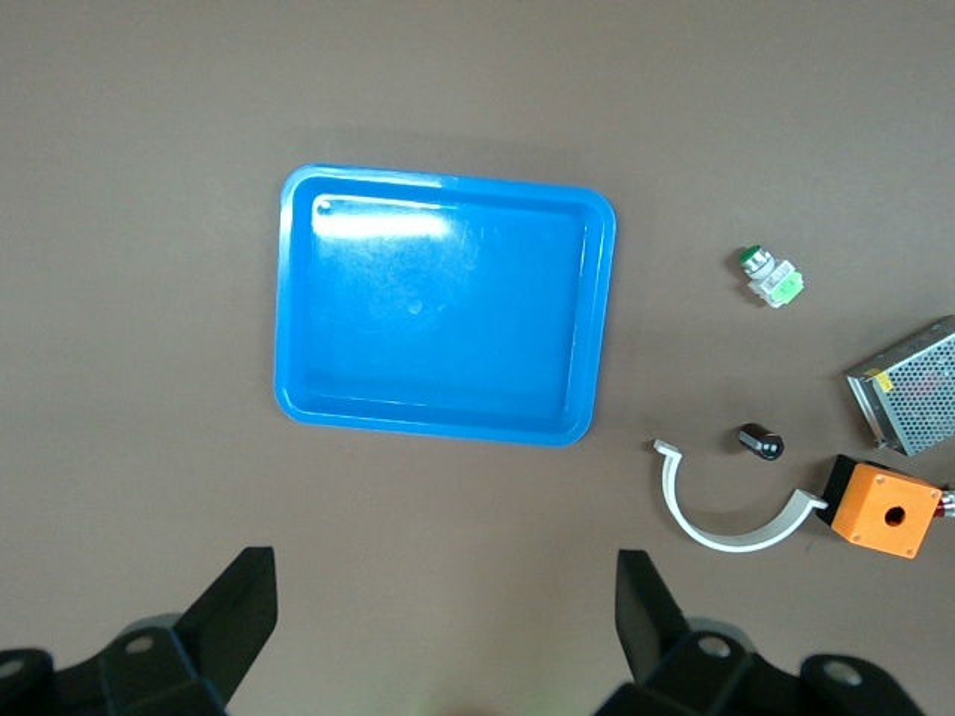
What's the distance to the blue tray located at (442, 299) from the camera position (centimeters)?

61.1 centimeters

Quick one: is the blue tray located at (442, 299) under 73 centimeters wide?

yes

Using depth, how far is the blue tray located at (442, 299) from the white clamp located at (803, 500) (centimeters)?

45.1 centimeters

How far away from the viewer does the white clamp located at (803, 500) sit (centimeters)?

62.9 centimeters

